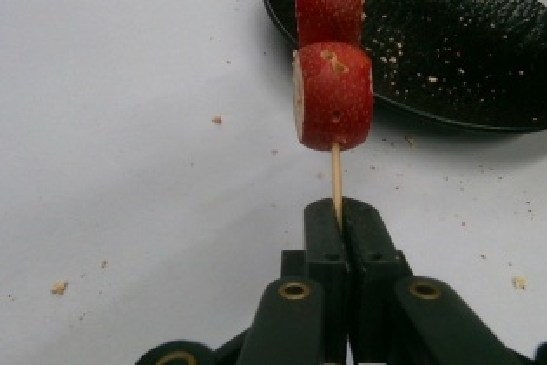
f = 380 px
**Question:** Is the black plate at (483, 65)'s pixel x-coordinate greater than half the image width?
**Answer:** yes

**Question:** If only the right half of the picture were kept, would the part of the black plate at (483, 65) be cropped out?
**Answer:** no

